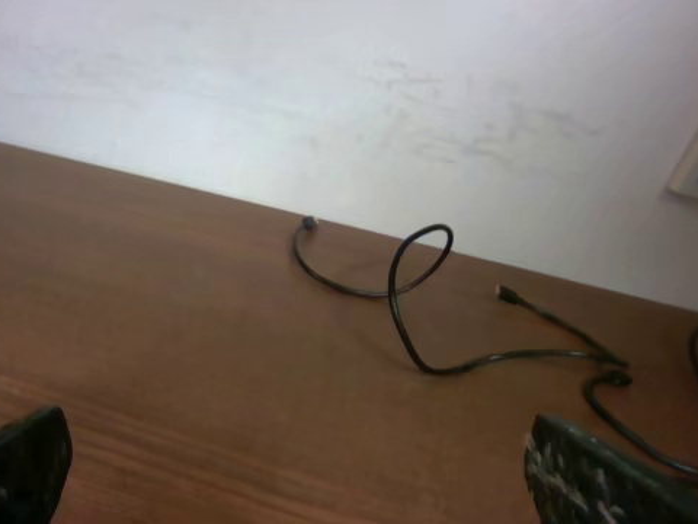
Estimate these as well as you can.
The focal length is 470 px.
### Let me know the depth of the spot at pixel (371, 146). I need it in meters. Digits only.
0.589

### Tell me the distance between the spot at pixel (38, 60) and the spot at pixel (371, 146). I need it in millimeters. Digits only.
444

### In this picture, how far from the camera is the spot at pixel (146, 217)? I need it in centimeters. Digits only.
52.5

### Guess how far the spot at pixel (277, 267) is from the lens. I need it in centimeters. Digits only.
49.8

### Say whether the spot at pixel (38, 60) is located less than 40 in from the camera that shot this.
yes

